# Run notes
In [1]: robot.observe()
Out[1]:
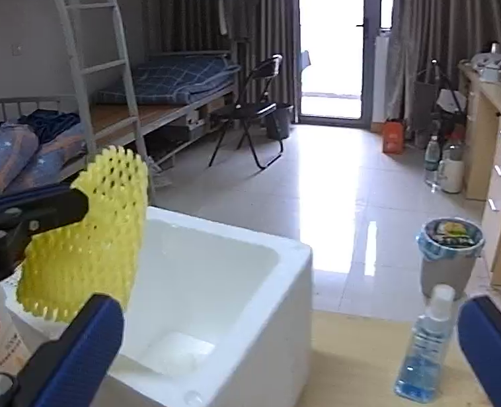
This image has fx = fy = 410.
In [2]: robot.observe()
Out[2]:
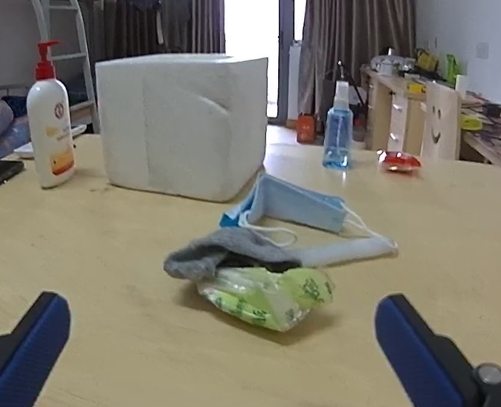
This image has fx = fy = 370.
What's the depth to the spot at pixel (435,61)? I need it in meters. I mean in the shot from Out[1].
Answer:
2.67 metres
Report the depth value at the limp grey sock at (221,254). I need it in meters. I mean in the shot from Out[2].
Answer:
0.26 metres
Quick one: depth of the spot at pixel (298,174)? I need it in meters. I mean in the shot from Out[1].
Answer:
2.74 metres
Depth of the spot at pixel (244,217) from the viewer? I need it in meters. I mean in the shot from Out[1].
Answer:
2.24 metres
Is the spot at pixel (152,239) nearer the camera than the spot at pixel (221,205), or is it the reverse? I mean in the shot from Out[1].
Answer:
the spot at pixel (152,239)
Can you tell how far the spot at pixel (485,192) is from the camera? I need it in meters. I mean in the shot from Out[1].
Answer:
2.15 metres
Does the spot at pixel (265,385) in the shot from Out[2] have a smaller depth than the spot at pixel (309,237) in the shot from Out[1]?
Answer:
yes
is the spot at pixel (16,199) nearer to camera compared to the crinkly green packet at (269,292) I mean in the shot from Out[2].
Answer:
no
